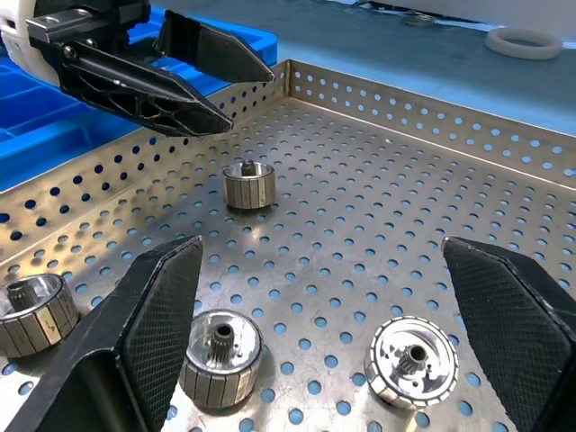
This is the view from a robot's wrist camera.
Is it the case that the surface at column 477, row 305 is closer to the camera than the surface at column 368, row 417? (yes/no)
Yes.
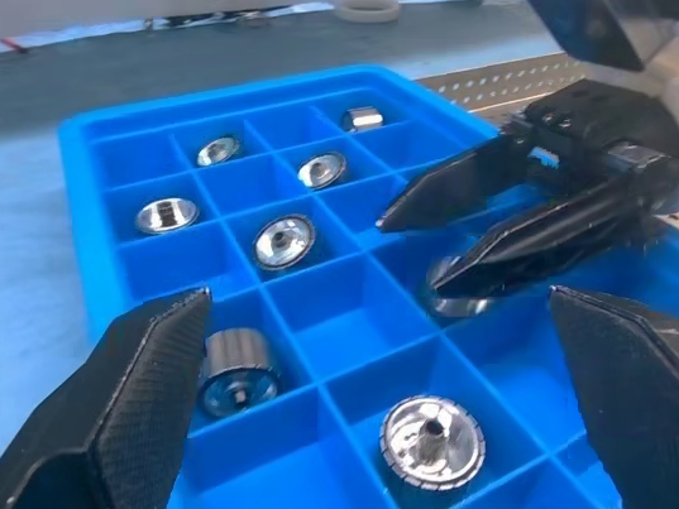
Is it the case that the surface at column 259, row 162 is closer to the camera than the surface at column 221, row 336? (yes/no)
No.
